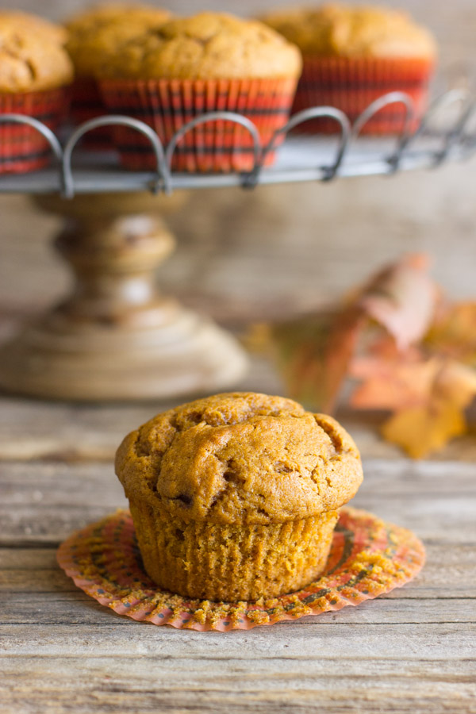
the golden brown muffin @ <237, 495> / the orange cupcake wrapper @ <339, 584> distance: 4.7cm
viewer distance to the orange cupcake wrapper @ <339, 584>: 37.1cm
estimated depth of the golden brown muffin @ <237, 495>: 35.0cm
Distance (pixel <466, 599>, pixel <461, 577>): 1.3cm
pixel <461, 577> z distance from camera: 38.3cm
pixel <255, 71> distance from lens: 44.2cm
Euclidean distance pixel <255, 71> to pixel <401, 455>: 16.0cm
